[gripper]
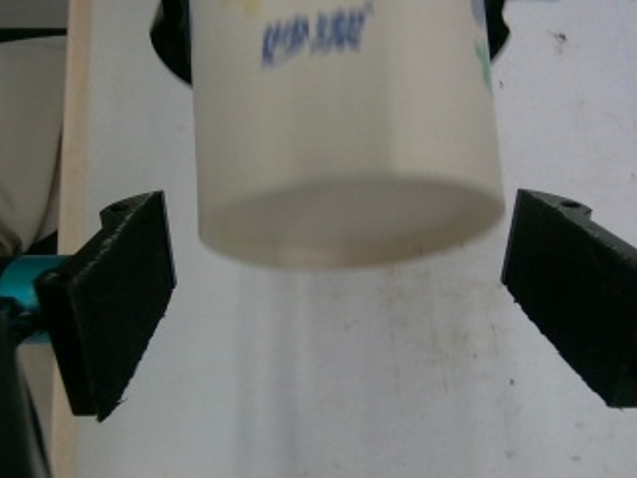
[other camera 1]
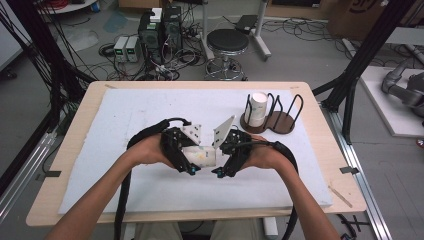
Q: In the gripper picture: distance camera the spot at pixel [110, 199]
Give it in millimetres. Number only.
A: 204
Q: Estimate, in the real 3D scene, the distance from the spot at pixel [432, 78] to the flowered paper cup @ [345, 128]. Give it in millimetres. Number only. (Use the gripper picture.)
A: 16
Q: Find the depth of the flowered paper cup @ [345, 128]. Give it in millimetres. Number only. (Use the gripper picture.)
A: 63
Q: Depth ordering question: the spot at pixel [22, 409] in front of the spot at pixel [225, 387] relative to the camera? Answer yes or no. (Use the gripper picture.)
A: yes
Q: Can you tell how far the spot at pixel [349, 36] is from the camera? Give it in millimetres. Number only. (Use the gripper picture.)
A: 62
